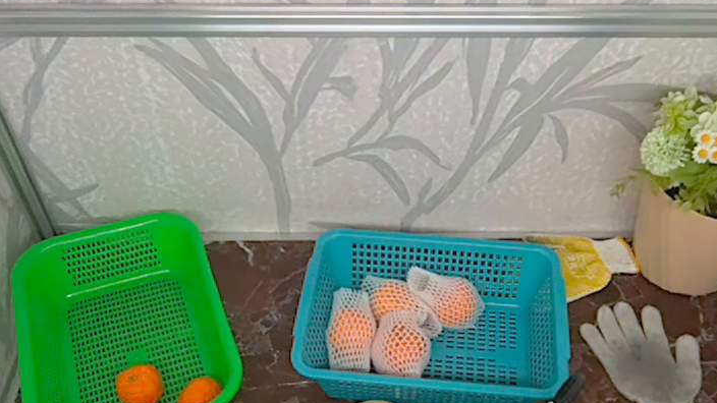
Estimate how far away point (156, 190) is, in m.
1.203
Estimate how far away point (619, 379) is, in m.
1.055
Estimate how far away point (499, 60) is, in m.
1.035
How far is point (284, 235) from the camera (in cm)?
126.2
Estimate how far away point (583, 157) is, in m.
1.158
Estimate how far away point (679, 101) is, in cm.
98.4
